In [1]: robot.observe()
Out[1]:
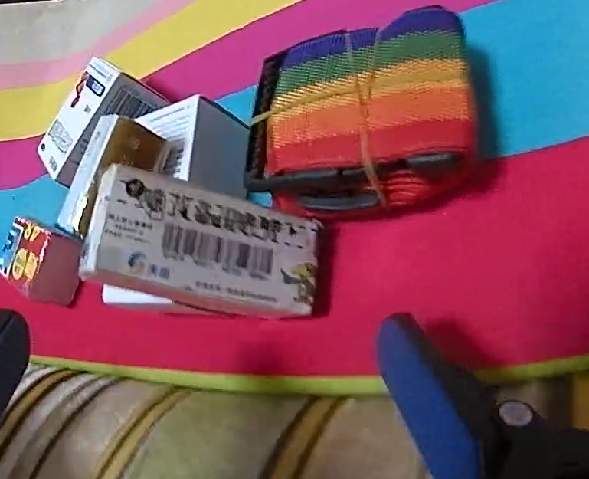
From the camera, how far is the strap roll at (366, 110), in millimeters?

135 millimetres

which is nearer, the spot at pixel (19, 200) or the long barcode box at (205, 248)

the long barcode box at (205, 248)

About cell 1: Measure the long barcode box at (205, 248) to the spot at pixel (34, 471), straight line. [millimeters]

125 millimetres

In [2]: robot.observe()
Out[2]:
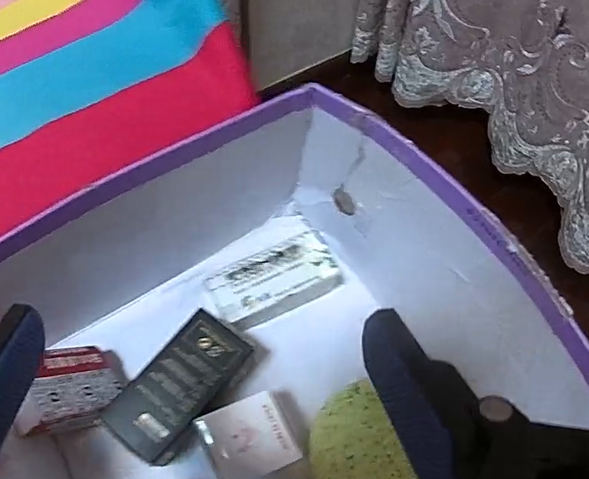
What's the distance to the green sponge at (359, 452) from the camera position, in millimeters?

239 millimetres

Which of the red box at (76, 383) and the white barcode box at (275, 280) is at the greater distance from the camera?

the white barcode box

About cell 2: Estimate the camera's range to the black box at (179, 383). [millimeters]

225 millimetres

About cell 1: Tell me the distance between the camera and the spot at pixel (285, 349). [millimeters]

166 millimetres

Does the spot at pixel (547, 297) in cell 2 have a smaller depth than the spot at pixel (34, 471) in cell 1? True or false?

false

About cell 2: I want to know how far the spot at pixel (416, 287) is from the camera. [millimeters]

264 millimetres

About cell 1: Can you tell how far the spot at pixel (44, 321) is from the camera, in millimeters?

253 millimetres

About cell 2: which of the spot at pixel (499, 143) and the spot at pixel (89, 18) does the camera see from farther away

the spot at pixel (499, 143)

